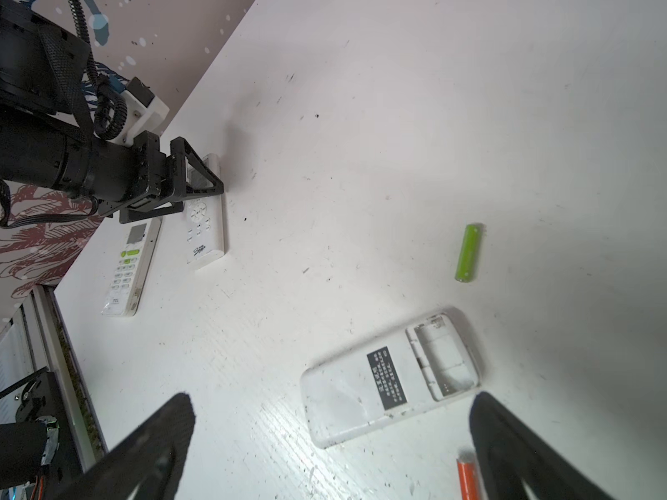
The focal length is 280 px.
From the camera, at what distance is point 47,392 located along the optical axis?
0.39 meters

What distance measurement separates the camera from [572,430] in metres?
0.17

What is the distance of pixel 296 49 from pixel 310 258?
1.078 ft

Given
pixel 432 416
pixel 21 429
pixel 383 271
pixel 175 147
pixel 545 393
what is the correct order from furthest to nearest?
pixel 21 429
pixel 175 147
pixel 383 271
pixel 432 416
pixel 545 393

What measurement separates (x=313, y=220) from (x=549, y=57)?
259 millimetres

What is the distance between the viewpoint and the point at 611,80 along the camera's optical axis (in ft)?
0.73

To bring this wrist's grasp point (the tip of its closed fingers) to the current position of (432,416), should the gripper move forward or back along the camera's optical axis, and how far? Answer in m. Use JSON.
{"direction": "forward", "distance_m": 0.108}

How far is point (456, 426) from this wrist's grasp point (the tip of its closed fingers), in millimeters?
146

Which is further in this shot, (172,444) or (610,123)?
(610,123)

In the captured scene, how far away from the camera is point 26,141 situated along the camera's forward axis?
0.726 feet

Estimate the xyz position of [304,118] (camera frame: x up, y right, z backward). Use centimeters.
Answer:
(16.1, -3.8, -36.5)

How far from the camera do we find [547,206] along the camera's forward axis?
0.701 ft

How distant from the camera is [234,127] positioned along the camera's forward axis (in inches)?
16.80

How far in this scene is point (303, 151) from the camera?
0.35m

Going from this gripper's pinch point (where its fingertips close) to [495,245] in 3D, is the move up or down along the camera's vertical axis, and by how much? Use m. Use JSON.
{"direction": "up", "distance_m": 0.053}

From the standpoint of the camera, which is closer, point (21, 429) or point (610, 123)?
point (610, 123)

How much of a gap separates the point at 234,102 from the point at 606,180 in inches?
18.47

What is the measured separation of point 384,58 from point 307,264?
255 millimetres

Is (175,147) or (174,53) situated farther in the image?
(174,53)

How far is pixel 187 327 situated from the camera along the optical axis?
331mm

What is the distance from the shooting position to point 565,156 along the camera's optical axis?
0.721 ft

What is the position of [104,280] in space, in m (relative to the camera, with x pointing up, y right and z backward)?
(-0.044, -0.360, -0.440)

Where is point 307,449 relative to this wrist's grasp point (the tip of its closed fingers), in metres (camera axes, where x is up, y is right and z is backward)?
(-0.103, -0.020, -0.136)

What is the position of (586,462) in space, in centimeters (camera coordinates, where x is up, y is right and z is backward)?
(-11.4, 14.5, -16.3)

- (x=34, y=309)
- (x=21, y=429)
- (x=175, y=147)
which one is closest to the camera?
(x=175, y=147)

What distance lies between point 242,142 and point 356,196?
215mm
